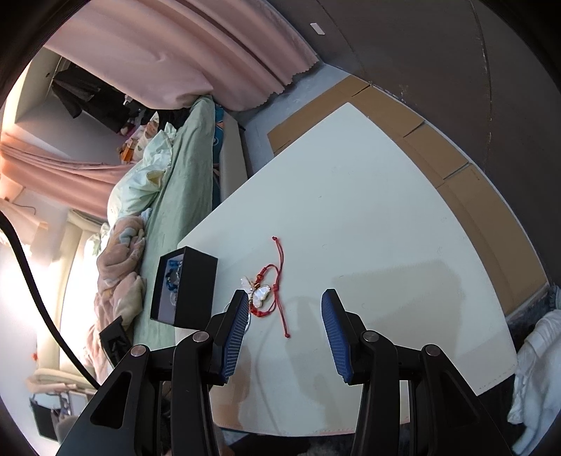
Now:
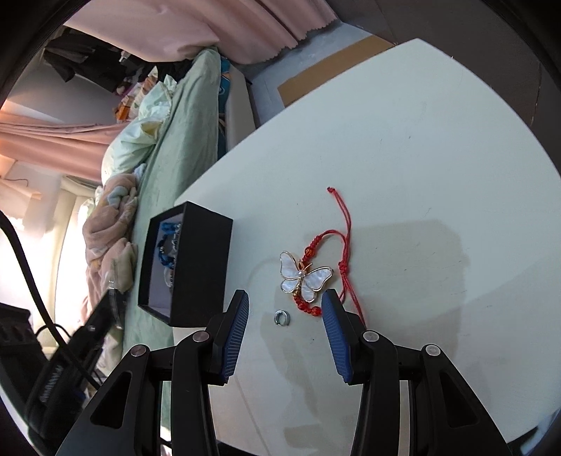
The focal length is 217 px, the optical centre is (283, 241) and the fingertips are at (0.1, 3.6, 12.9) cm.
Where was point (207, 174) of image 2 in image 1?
[201, 225]
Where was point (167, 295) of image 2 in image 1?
[172, 311]
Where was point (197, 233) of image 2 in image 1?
[193, 268]
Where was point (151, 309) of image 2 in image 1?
[159, 322]
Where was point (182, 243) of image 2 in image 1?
[183, 274]
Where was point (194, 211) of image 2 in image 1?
[192, 254]
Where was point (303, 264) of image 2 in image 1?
[255, 284]
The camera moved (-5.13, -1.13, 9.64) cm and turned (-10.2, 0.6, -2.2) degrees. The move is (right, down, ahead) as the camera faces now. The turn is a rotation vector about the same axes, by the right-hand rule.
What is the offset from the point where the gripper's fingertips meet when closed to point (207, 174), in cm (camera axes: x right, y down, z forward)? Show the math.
Match in image 1: (201, 225)
Lens distortion: small
Corrected for the turn = (201, 225) rotated by (10.2, -0.6, 2.2) degrees = (197, 182)
Shift in x = 197 − 207 = -10 px
Pixels from centre = 197 − 283 = -86 px
Depth = (focal length × move right − pixels from centre × move ahead) ÷ shift = (217 × (-5.13) − (-86) × 9.64) ÷ (-10) = (-1113.21 − (-829.04)) ÷ (-10) = -284.17 ÷ (-10) = 28.4 cm
Right of the camera ≈ -10.8 cm
Down from the camera ≈ -9.5 cm
From the fingertips = (right, down, depth) − fingertips = (-10.8, -9.5, 28.4) − (0.1, 3.6, 12.9) = (-10.9, -13.1, 15.5) cm
If I closed now, would that point be between the fingertips? no
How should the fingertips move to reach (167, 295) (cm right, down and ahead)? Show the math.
Match in image 1: (172, 311)
Lens distortion: too large to triangulate
Estimated depth ≈ 24.6 cm
Right of the camera ≈ -15.1 cm
Down from the camera ≈ 7.0 cm
From the fingertips = (right, down, depth) − fingertips = (-15.1, 7.0, 24.6) − (0.1, 3.6, 12.9) = (-15.2, 3.4, 11.7) cm
If I closed now, would that point be between the fingertips? no
